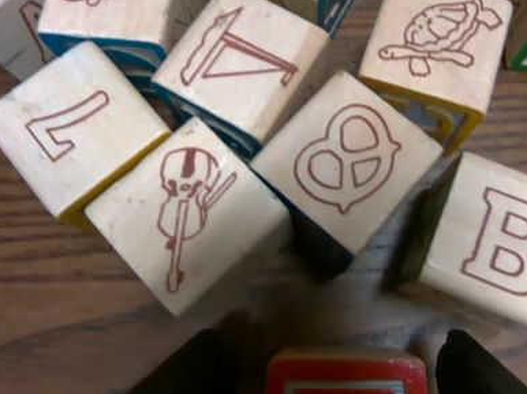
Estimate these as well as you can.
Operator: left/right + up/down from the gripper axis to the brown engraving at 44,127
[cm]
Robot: 5.8 cm left / 4.5 cm up.
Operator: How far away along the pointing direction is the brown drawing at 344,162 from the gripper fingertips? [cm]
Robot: About 1.5 cm.
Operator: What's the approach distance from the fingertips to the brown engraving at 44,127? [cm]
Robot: About 1.9 cm.
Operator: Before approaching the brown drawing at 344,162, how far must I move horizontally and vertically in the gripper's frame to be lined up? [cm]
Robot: 0.5 cm right / 3.8 cm up.
